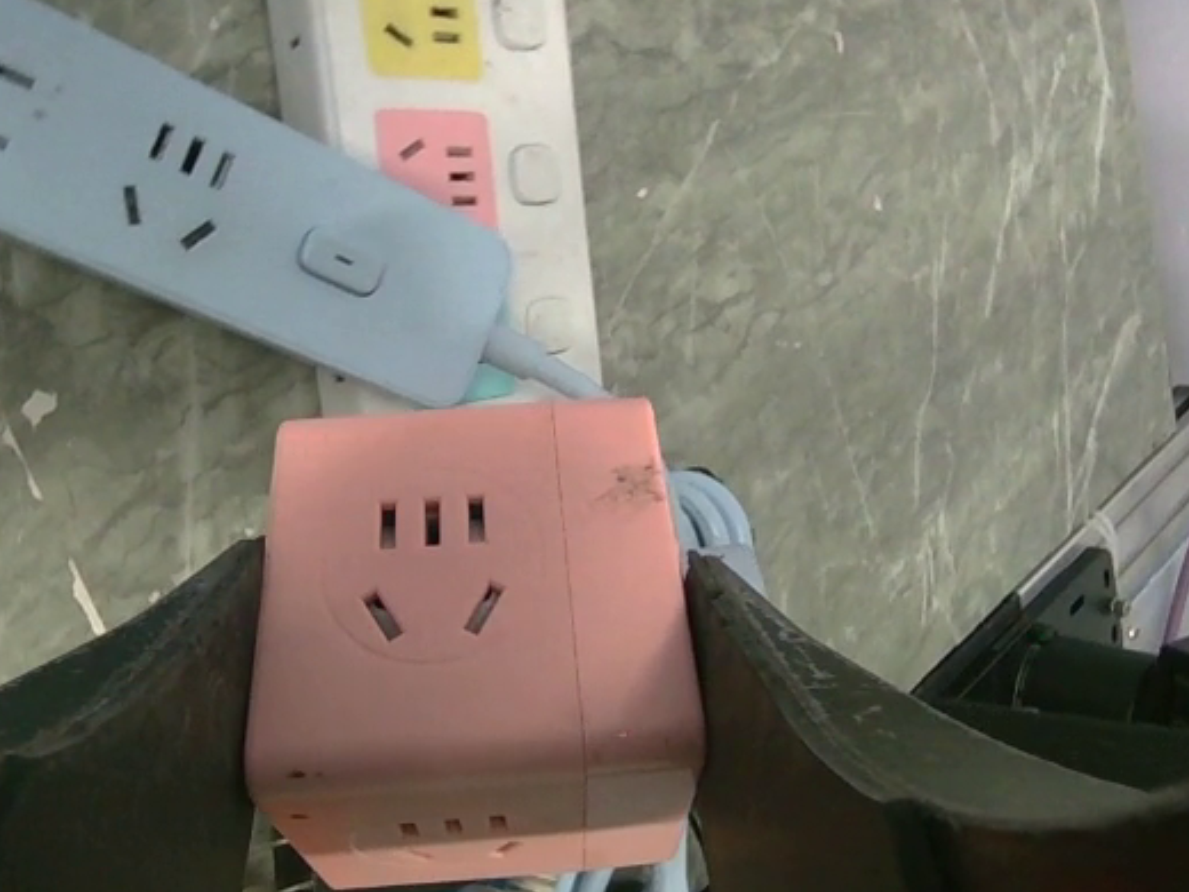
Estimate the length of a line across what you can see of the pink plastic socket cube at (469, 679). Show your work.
True size ≈ 7.1 cm
Edges: (451, 411), (483, 877)
Size in the image = sqrt((483 - 451)^2 + (877 - 411)^2) = 467 px
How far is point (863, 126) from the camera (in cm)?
40.8
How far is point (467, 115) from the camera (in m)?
0.26
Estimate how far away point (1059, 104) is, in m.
0.50
